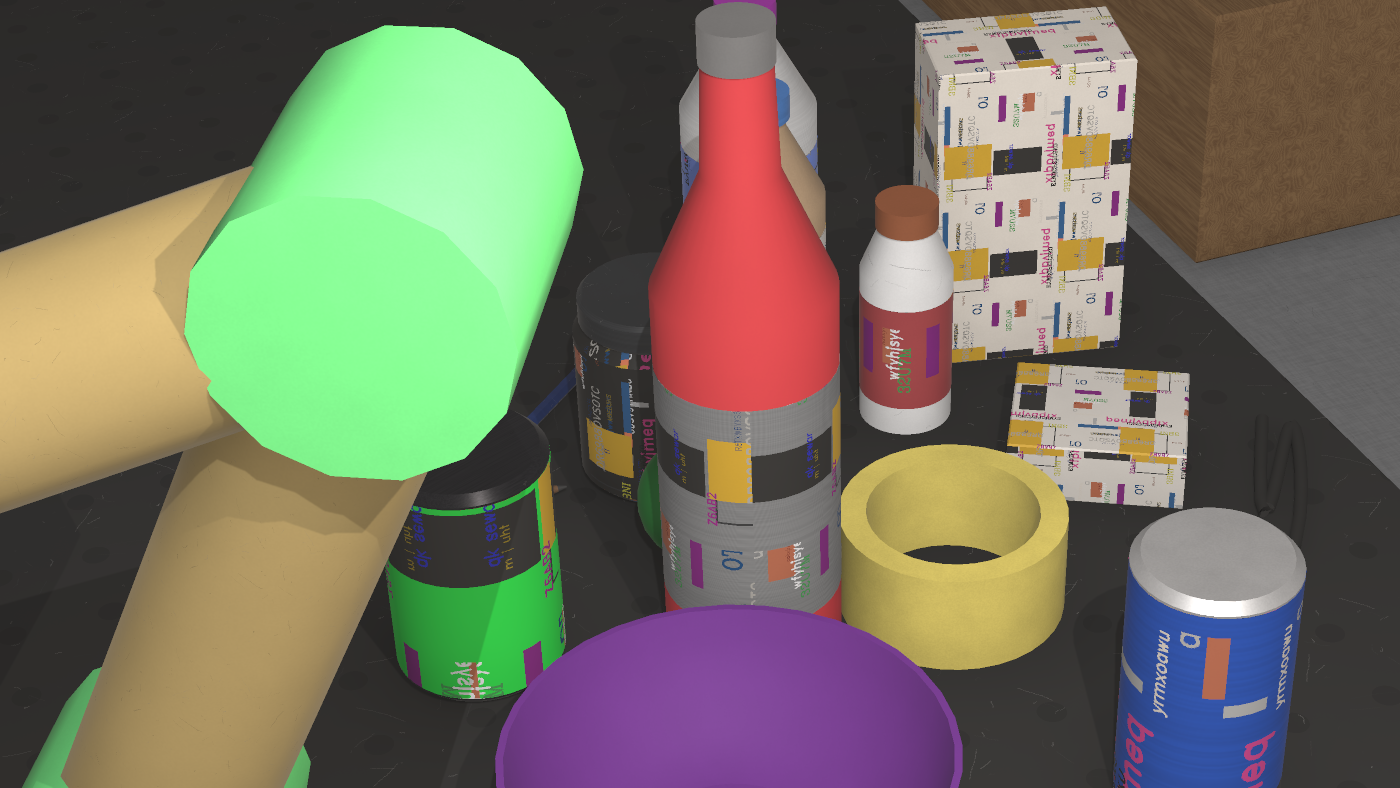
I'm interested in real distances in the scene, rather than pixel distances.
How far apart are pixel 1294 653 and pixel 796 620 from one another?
0.202 metres

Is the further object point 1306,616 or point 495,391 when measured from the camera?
point 1306,616

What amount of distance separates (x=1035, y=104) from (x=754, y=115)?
0.298 meters

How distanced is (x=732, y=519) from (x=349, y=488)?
389 millimetres

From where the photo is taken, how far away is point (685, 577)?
1.079 metres

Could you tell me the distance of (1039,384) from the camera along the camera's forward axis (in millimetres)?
1238

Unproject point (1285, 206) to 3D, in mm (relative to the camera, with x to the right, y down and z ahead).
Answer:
(575, -184, 2542)

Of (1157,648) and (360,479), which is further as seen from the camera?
(1157,648)

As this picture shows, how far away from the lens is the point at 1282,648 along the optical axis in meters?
0.971

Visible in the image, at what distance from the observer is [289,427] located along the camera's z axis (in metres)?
0.645

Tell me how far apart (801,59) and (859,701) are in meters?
0.637

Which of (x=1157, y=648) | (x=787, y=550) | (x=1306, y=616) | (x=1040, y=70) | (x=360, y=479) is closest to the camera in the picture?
(x=360, y=479)

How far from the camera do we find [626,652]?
1061 millimetres

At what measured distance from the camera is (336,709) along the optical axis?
1107mm

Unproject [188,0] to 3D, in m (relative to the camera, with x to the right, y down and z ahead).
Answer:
(-0.335, -0.258, 1.698)

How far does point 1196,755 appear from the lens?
3.253 ft

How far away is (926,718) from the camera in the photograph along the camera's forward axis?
3.355 ft
